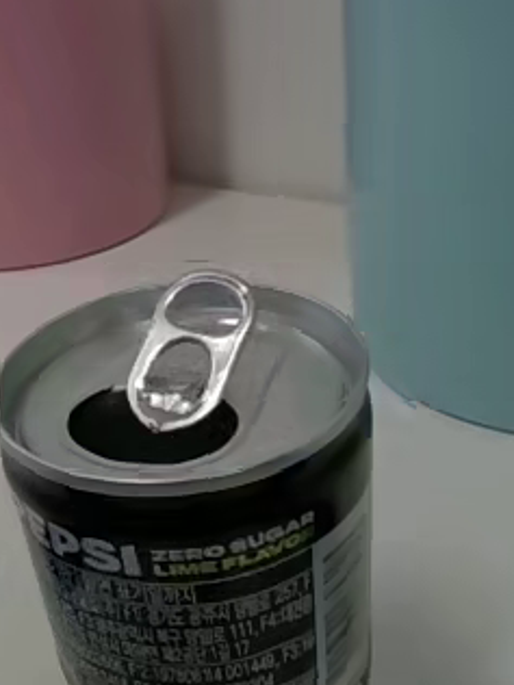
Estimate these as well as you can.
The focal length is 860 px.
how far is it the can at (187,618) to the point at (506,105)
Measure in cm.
That's roughly 16.7 centimetres.
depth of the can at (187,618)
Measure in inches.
It's roughly 4.2 inches from the lens.
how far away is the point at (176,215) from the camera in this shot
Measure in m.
0.459 metres or so.
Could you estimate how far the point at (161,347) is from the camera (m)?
Roughly 0.123 metres.
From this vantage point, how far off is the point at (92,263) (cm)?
Estimated at 41.3 centimetres.
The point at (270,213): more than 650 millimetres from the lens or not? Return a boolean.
False
